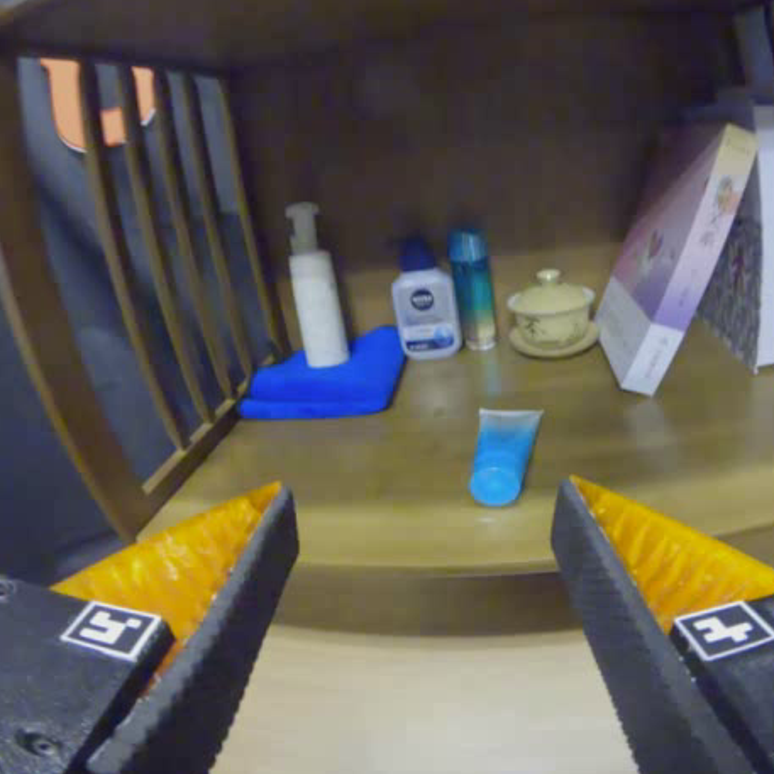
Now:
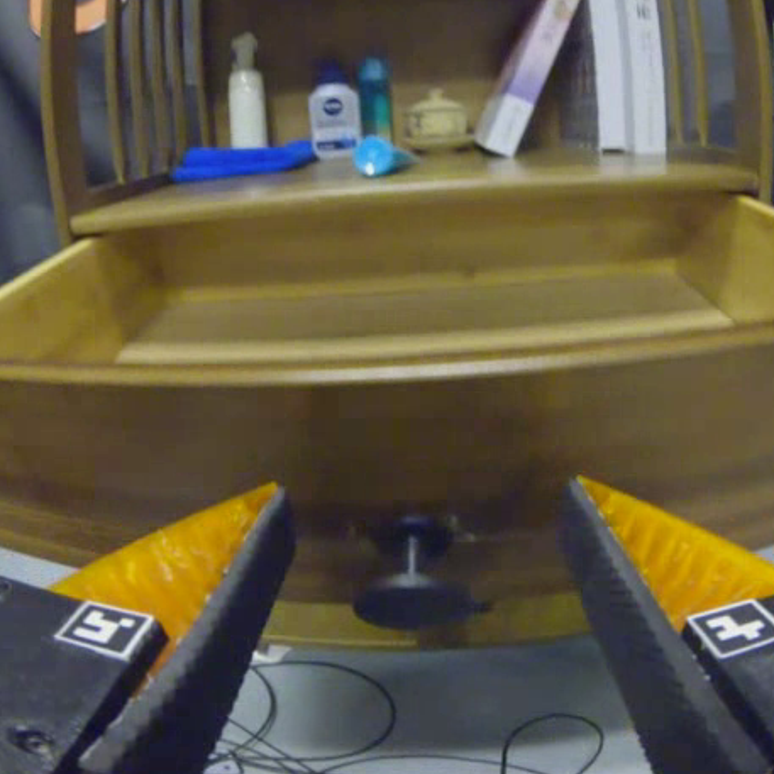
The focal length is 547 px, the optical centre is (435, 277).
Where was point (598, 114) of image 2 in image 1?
[759, 324]
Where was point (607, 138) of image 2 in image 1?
[765, 353]
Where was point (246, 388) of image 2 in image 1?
out of view
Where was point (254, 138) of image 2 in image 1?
[331, 345]
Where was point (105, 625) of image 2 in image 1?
on the gripper
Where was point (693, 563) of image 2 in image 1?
on the gripper
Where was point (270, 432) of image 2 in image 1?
out of view
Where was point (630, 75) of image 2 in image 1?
out of view
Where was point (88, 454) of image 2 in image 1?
out of view
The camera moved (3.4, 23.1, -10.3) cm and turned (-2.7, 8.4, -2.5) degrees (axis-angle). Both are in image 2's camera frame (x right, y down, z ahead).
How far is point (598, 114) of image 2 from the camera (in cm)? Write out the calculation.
Match in image 1: (759, 324)
Lens distortion: too large to triangulate
Depth by eye ≈ 52.5 cm
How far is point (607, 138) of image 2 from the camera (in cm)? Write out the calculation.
Match in image 1: (765, 353)
Lens distortion: too large to triangulate
Depth by eye ≈ 53.1 cm
